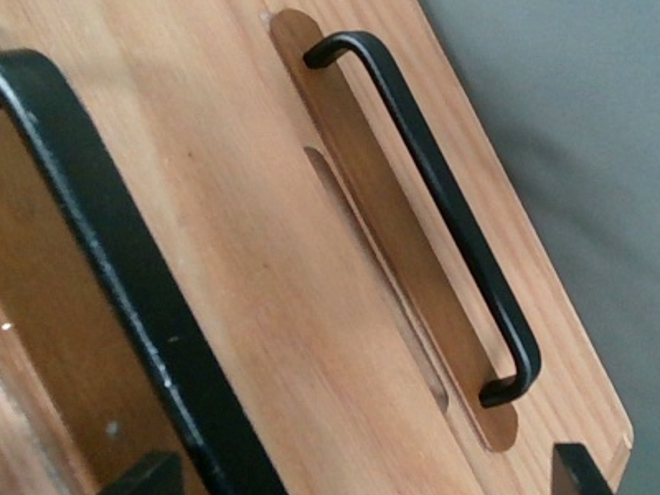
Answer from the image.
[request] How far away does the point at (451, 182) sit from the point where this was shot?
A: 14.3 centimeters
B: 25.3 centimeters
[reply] B
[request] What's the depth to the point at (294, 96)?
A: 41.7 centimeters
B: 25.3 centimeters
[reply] B
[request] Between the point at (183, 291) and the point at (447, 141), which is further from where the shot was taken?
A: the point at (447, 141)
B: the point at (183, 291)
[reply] A
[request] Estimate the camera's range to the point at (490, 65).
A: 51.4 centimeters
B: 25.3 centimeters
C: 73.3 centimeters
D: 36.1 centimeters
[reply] D
